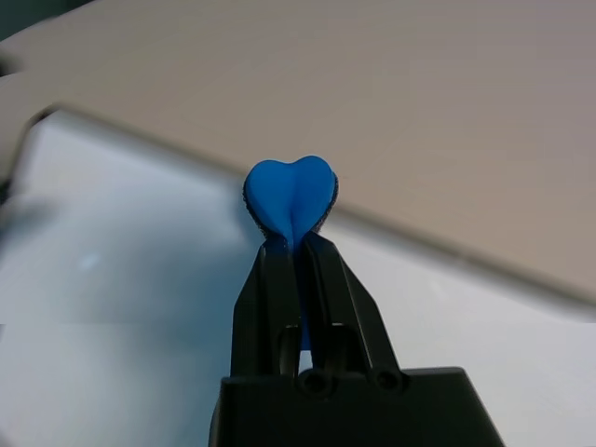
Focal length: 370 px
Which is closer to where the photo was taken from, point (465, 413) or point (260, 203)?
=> point (465, 413)
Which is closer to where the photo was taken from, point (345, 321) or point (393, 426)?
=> point (393, 426)
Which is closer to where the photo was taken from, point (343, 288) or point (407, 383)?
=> point (407, 383)
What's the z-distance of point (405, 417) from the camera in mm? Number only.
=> 61
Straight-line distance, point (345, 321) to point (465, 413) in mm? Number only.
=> 30
